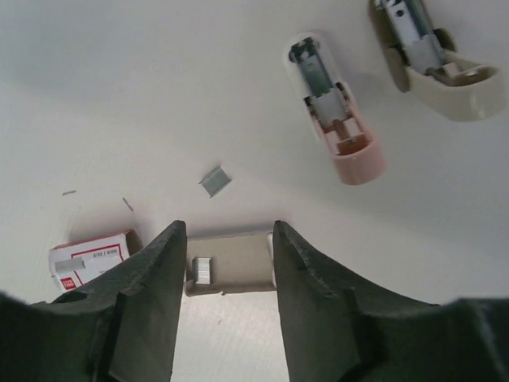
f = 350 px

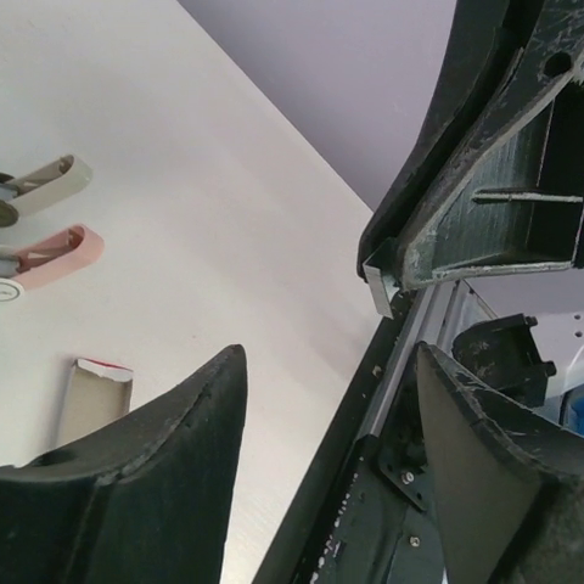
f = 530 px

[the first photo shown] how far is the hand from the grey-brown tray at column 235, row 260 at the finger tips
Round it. Distance from the claw tips to the grey-brown tray at column 235, row 260 is estimated at 9 cm.
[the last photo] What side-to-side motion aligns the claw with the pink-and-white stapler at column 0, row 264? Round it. The side-to-side move that centers the gripper on the pink-and-white stapler at column 0, row 264 is 20 cm to the left.
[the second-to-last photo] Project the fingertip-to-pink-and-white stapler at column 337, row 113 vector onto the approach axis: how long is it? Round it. In the gripper's forward direction, the gap from the tips to the pink-and-white stapler at column 337, row 113 measures 7 cm.
